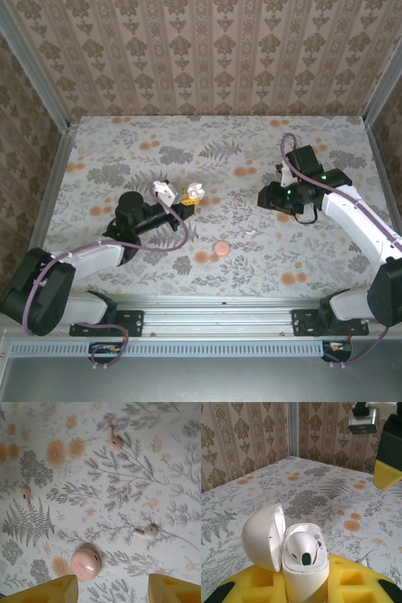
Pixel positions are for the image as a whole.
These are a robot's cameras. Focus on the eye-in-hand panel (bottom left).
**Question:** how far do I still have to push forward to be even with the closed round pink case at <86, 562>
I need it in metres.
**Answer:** about 0.14 metres

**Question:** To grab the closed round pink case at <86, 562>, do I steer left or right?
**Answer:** left

